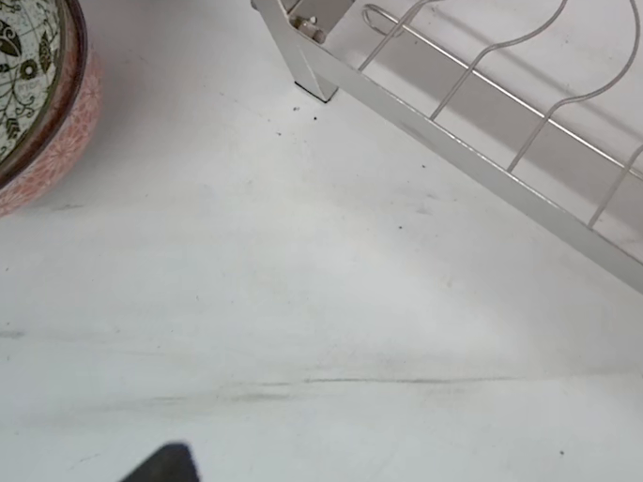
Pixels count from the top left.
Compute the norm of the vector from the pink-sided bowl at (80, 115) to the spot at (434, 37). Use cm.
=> My estimate is 15.3cm.
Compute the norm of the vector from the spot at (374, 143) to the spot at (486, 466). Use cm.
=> My estimate is 13.8cm.
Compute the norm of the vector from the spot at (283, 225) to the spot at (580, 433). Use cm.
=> My estimate is 15.1cm.
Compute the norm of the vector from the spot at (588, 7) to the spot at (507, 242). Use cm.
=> My estimate is 11.9cm.
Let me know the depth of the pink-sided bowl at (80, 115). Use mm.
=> 279mm from the camera.
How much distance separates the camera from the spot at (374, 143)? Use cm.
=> 29.8cm.
